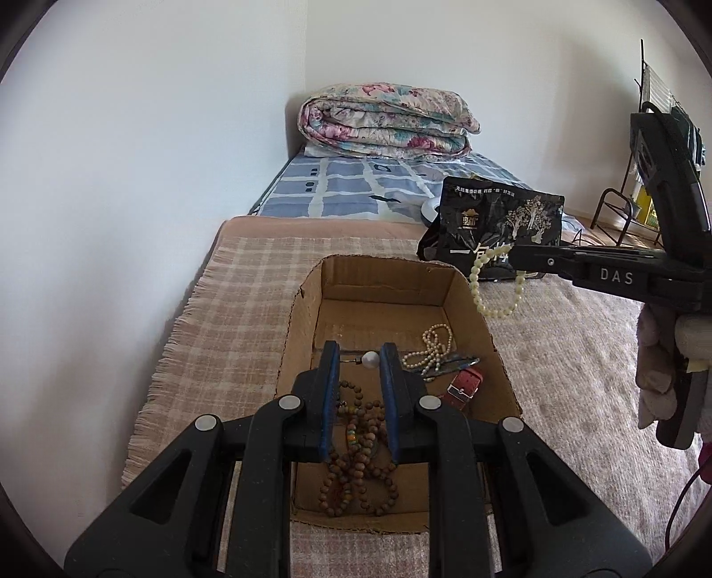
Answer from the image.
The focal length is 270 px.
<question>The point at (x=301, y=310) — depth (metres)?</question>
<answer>0.260 m</answer>
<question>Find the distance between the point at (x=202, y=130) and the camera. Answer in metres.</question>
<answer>0.334 m</answer>
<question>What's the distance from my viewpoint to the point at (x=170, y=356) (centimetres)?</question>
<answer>24.4 cm</answer>
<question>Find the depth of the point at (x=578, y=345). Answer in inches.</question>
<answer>11.3 in</answer>
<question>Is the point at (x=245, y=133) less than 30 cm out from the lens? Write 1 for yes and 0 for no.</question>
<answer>0</answer>
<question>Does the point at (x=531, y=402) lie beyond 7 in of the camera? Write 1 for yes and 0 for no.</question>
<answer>1</answer>
